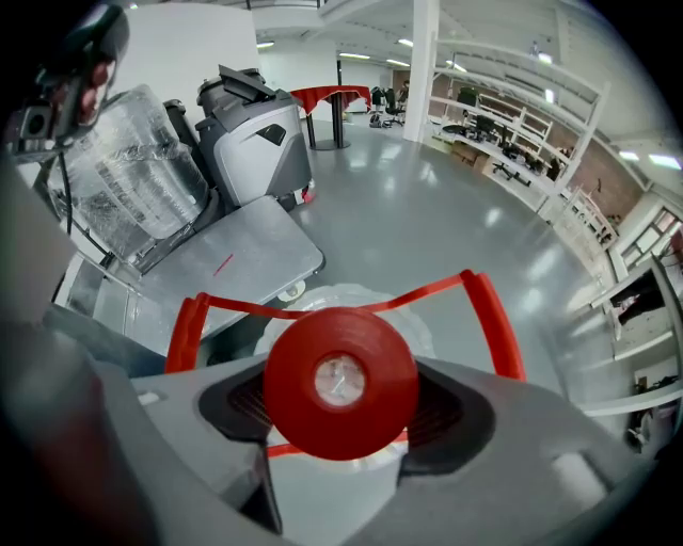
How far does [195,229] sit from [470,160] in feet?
9.739

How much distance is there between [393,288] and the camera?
697 mm

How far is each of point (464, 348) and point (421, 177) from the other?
142.2cm

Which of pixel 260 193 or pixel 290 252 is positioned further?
pixel 260 193

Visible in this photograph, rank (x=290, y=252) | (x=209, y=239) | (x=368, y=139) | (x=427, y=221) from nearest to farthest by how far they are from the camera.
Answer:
(x=290, y=252)
(x=209, y=239)
(x=427, y=221)
(x=368, y=139)

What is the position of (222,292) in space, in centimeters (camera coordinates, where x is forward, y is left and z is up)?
(50.2, 43.7, -5.7)

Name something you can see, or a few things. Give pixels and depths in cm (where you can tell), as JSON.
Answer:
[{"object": "cart deck", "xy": [245, 250], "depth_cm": 60.2}, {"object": "cap", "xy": [338, 382]}]

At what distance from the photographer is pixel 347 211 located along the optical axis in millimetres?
987

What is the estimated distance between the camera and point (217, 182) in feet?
2.269

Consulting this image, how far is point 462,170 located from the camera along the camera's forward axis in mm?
1470

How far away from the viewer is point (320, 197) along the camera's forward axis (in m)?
1.087

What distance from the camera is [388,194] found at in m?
1.092

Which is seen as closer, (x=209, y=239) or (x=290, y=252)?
(x=290, y=252)

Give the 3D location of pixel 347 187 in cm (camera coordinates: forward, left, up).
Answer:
(115.6, -2.7, 69.6)

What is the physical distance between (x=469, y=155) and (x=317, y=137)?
7.475 ft

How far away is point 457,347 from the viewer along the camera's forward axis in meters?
0.551

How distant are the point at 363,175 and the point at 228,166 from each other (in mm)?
1045

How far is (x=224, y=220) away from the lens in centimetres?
73.0
